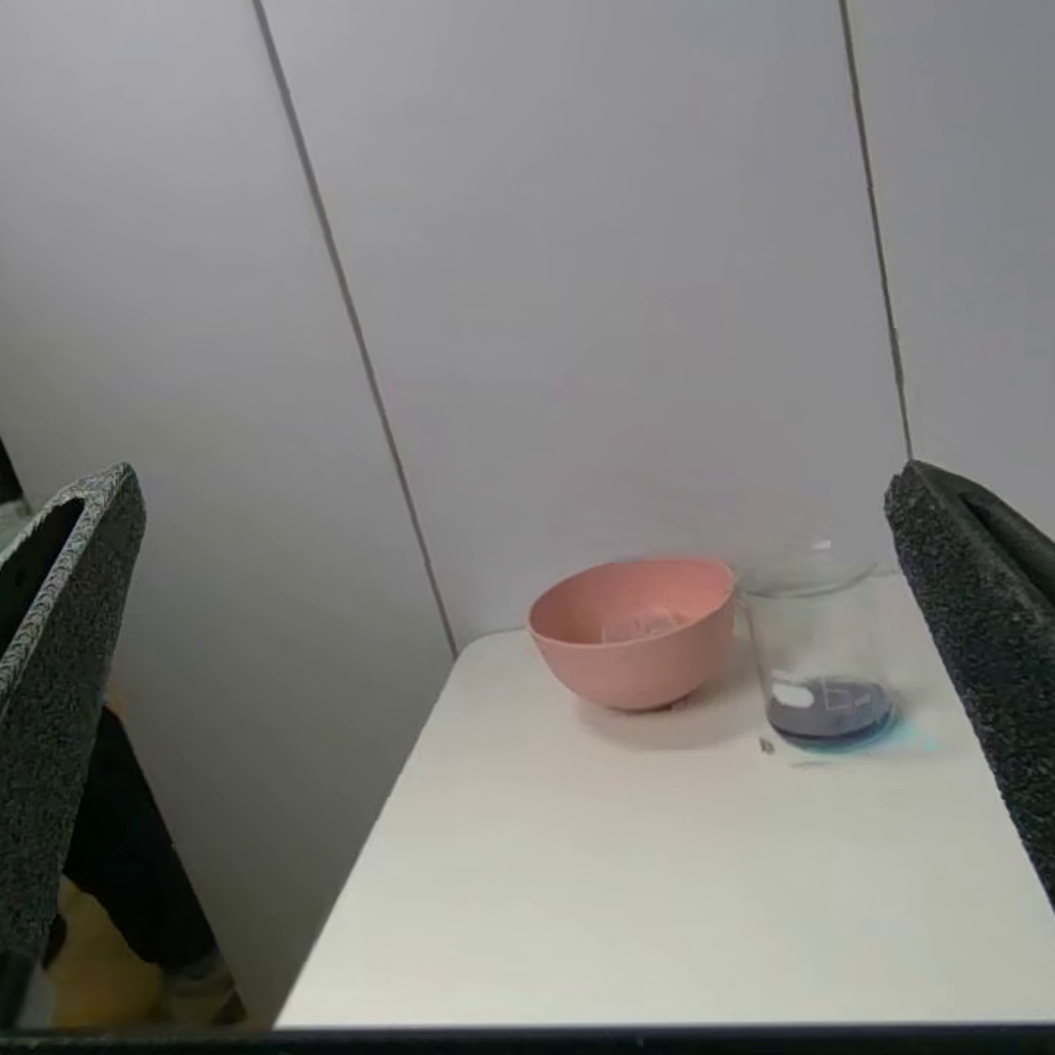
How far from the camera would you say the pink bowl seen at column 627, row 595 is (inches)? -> Approx. 28.8 in
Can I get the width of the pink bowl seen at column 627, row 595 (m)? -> Approx. 0.135 m
